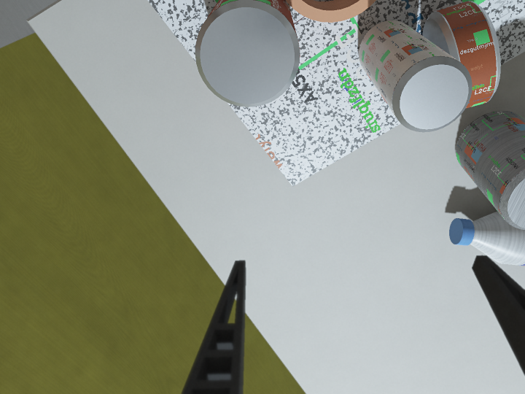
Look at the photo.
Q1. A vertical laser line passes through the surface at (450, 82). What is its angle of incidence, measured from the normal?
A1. About 0°.

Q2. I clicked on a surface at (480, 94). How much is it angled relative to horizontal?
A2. About 29°.

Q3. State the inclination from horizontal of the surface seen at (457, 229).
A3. About 90°.

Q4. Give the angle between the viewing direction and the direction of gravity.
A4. About 33°.

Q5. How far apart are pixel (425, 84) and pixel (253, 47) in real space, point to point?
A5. About 11.8 centimeters.

